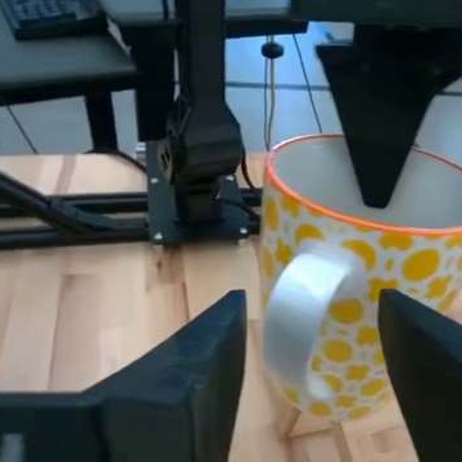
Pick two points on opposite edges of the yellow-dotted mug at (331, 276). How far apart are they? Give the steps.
Real size: about 6.9 cm
Endpoints: (262, 264), (453, 298)
Size in pixels = sqrt((453 - 262)^2 + (298 - 264)^2) = 194 px
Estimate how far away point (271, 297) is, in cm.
12.6
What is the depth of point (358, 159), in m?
0.183
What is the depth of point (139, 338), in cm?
44.3
